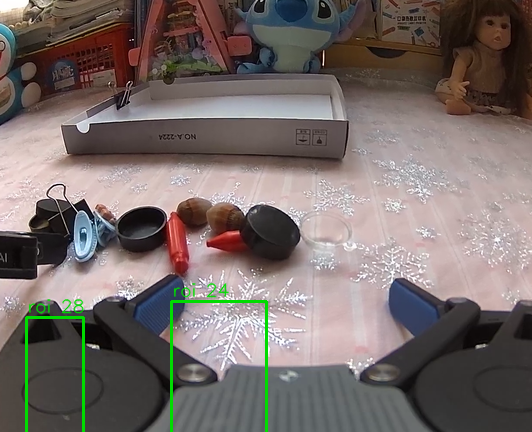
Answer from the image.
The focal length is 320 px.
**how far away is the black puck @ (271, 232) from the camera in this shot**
The camera is 17.3 centimeters from the black puck @ (271, 232).

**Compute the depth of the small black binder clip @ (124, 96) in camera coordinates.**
Maybe 40.6 centimeters.

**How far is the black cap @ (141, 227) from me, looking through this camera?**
19.7 centimeters from the camera.

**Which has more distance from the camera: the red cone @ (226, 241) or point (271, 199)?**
Point (271, 199), I'd say.

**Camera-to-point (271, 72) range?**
Around 46.7 centimeters.

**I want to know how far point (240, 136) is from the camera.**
27.7 centimeters, roughly.

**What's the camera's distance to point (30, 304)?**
Roughly 14.6 centimeters from the viewpoint.

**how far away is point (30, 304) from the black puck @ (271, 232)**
I'd say 14.9 centimeters.

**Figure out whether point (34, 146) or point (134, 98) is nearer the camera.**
It looks like point (34, 146) is nearer.

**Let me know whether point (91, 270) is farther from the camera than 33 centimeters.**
Nope.

